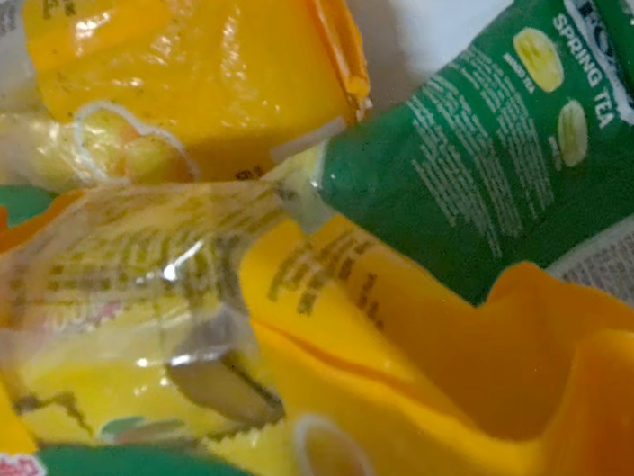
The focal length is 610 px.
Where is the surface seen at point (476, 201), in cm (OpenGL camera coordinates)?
(4.1, 0.9, -15.0)

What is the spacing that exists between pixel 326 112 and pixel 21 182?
0.277 feet

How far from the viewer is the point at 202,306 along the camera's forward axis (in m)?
0.12

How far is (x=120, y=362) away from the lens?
127mm

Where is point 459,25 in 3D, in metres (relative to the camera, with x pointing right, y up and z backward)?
(0.043, 0.059, -0.172)

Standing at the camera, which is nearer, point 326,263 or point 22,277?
point 326,263

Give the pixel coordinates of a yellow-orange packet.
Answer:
(468, 460)

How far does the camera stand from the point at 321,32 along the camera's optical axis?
157 millimetres

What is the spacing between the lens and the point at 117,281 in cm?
12.9

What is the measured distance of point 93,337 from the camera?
0.422ft

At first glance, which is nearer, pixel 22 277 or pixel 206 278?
pixel 206 278

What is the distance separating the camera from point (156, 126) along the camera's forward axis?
17.0cm

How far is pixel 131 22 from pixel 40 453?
0.10 meters

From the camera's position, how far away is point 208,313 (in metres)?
0.12

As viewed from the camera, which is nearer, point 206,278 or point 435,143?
point 206,278

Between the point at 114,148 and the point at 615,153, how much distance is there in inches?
5.30

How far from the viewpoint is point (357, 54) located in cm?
15.9

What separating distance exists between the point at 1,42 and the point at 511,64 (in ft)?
0.44
